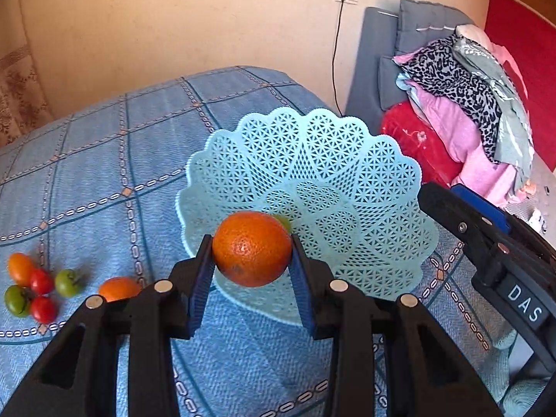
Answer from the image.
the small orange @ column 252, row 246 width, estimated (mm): 35
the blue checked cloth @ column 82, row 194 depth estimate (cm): 24
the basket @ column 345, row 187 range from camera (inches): 10
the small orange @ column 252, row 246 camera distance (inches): 4
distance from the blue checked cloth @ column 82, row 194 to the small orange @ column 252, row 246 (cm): 25
